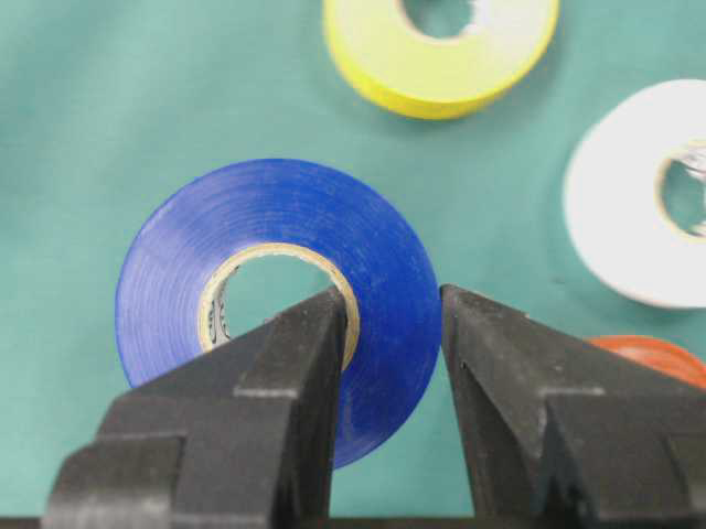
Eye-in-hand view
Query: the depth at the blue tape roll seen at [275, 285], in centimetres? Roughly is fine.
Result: It's 24 centimetres away.
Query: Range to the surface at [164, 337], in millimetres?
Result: It's 146 millimetres away.
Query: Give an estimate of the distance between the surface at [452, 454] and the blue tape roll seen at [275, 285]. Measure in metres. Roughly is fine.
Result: Just about 0.08 metres.
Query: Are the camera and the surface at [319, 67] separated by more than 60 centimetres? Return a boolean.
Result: false
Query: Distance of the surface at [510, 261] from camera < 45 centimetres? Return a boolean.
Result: true
